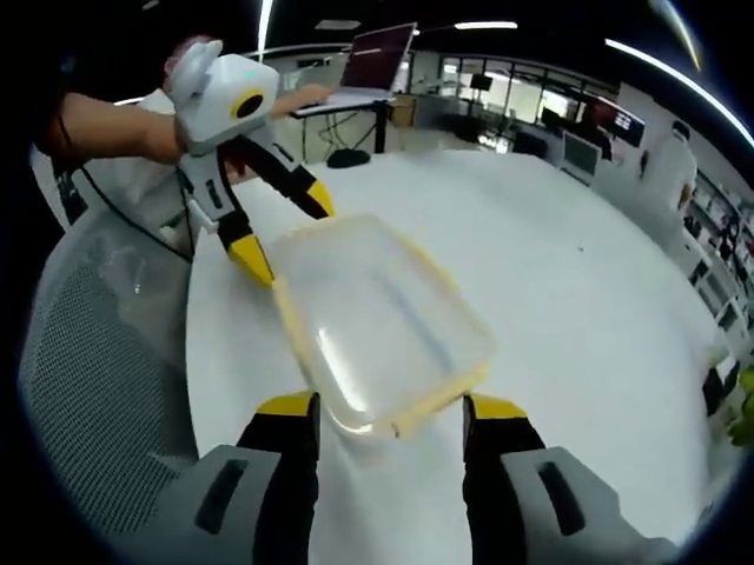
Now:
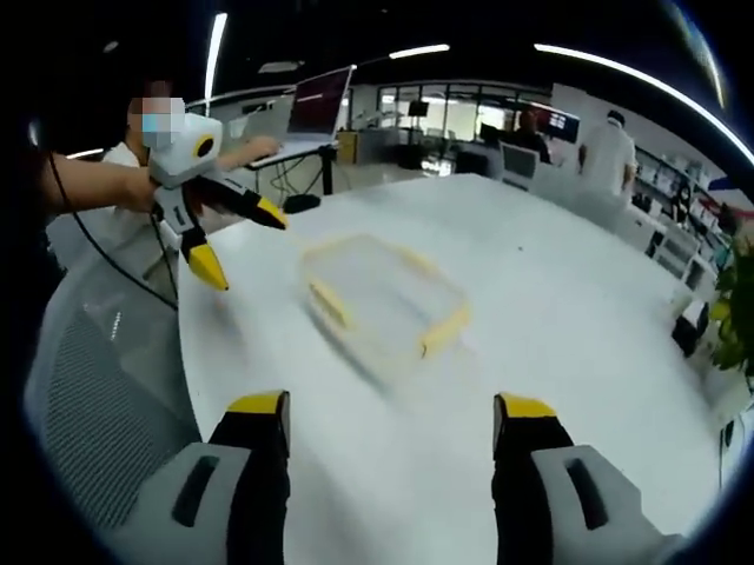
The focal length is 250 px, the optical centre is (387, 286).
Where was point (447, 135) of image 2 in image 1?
[507, 114]
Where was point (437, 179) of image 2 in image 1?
[494, 155]
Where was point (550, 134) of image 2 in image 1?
[614, 133]
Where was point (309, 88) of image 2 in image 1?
[366, 41]
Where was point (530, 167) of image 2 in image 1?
[591, 162]
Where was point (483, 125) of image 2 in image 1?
[546, 110]
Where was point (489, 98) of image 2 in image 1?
[554, 84]
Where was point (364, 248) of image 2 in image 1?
[410, 217]
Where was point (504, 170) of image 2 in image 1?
[564, 159]
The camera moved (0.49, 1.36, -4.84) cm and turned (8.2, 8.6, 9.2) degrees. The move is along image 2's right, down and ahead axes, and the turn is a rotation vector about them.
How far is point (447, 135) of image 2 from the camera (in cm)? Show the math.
Match in image 1: (507, 114)
Lens distortion: too large to triangulate
Estimated depth: about 424.4 cm
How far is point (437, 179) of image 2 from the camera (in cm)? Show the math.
Match in image 1: (494, 155)
Lens distortion: too large to triangulate
Estimated depth: about 88.0 cm
